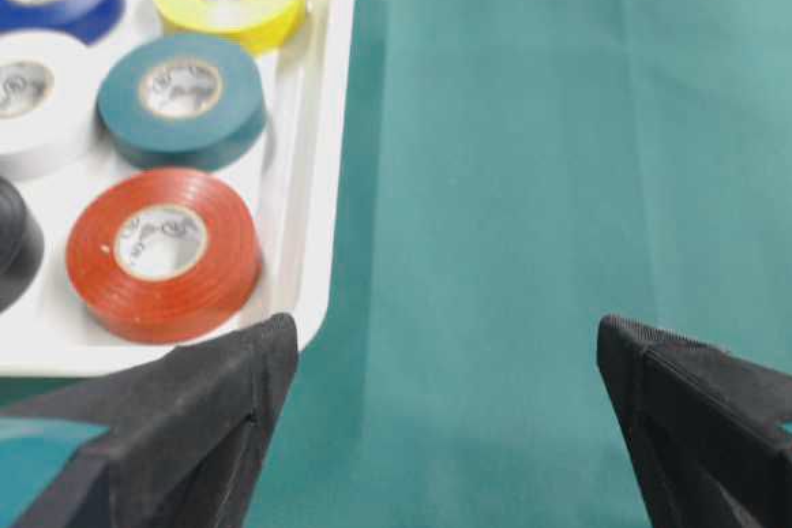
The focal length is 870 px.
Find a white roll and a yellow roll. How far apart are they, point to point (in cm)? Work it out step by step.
White roll: pixel (49, 75), depth ≈ 39.7 cm
Yellow roll: pixel (252, 12), depth ≈ 41.9 cm
Difference across the image ≈ 9.6 cm
Depth difference = 41.9 - 39.7 = 2.2 cm
Distance = √(difference across the image² + depth difference²) = √(9.6² + 2.2²) = 9.8 cm
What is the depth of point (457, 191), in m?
0.390
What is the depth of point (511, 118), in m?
0.414
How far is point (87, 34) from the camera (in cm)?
43.1
